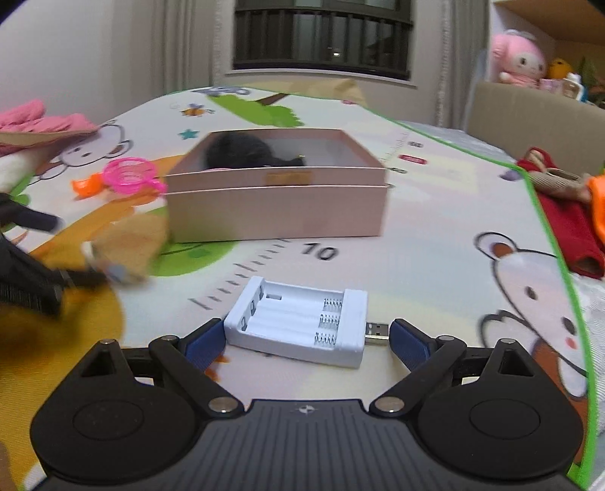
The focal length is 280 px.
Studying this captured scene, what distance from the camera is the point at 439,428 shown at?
45 millimetres

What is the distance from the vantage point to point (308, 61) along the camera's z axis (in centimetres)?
177.7

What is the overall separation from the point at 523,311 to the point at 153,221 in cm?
33.4

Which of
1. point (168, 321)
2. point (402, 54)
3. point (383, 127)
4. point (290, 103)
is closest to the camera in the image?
point (168, 321)

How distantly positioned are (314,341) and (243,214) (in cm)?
14.1

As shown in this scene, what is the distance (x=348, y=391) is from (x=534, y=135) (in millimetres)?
1197

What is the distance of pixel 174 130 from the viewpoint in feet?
1.78

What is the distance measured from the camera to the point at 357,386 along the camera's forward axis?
5.12 inches

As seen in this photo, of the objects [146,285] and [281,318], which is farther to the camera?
[146,285]

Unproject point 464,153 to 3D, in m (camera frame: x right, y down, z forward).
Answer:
(0.359, -0.230, 0.538)

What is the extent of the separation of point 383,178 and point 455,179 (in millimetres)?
290

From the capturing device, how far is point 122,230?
0.22 metres

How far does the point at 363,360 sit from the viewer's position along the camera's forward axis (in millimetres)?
133

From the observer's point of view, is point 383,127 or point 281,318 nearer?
point 281,318

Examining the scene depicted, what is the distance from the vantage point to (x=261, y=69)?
175.6 cm

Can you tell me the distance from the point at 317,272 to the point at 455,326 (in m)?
0.11

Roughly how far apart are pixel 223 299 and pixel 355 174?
14.4cm

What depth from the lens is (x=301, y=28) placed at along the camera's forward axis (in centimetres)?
164.9

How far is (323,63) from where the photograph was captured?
70.21 inches

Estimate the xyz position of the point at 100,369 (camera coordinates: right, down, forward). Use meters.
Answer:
(-0.065, 0.036, 0.066)

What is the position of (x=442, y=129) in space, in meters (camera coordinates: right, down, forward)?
(0.630, -0.577, 1.106)

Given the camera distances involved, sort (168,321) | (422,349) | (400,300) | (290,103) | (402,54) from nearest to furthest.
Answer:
(422,349), (168,321), (400,300), (290,103), (402,54)

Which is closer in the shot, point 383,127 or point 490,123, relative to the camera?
point 383,127
